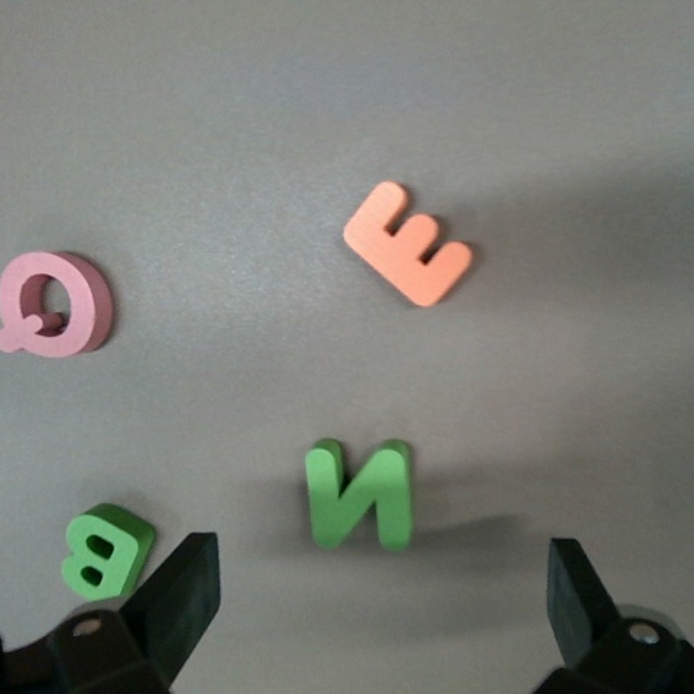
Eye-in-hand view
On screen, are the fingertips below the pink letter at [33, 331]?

Yes.

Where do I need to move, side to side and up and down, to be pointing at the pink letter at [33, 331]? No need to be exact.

11 cm left / 7 cm up.

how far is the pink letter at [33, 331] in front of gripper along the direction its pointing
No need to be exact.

Roughly 1 cm.

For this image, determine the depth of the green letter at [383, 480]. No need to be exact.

Roughly 16 cm.

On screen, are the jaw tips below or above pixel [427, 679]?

Above.

